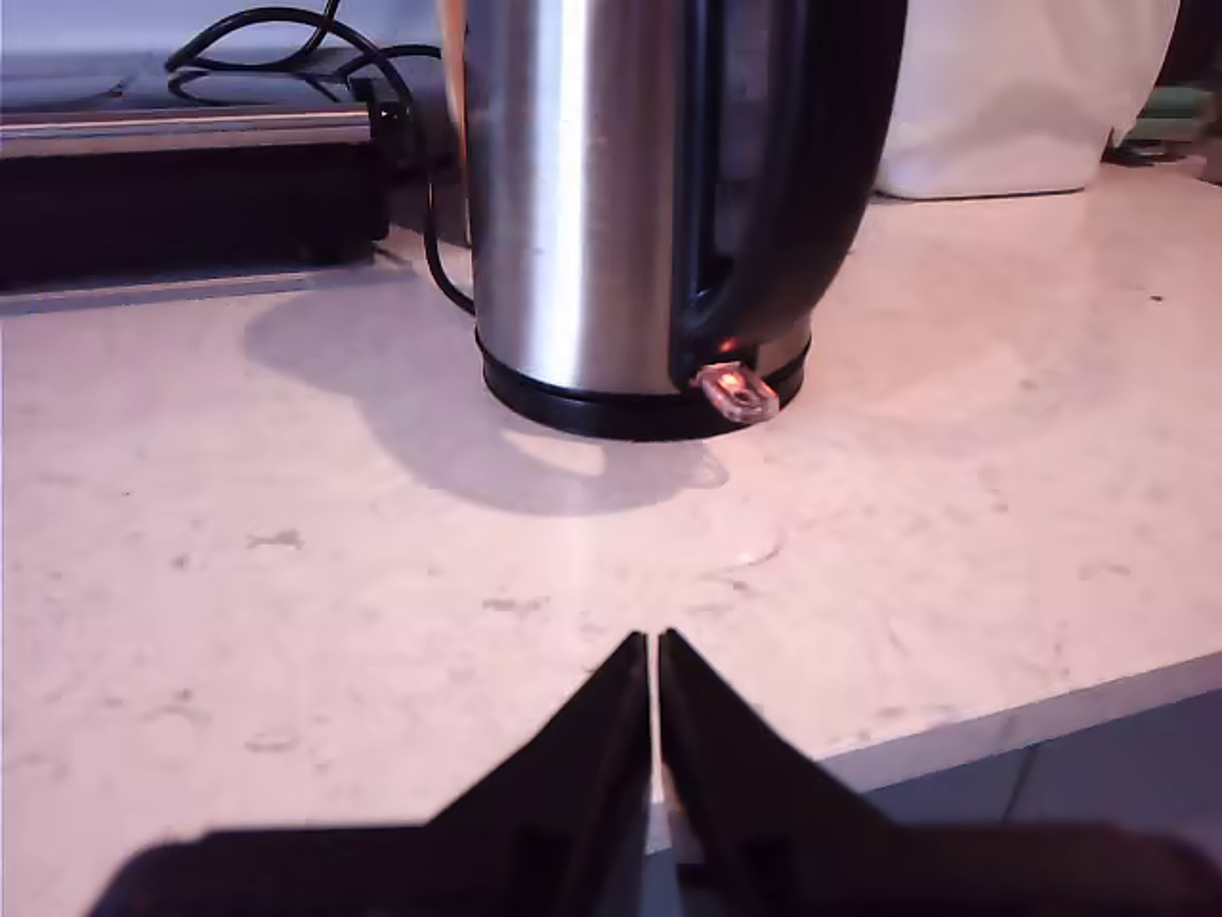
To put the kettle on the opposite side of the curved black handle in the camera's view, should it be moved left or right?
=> right
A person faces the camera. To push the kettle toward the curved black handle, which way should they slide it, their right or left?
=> left
